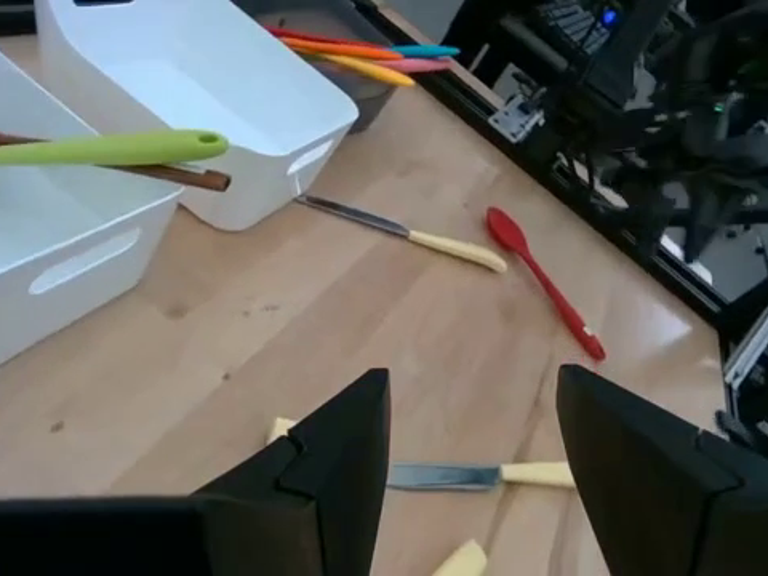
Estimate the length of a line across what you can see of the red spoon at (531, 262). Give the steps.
Actual size ~ 19.5 cm
Edge pixels: (488, 209), (605, 354)
Size in pixels = sqrt((605 - 488)**2 + (354 - 209)**2) = 186 px
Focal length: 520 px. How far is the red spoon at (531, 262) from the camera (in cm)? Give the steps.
Distance from the camera = focal length * actual size / size in pixels = 520 * 19.5 / 186 = 54.5 cm
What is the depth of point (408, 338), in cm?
39.5
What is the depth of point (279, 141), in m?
0.449
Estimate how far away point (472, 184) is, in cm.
61.1
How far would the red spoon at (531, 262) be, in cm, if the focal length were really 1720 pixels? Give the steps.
Distance from the camera = focal length * actual size / size in pixels = 1720 * 19.5 / 186 = 180.3 cm
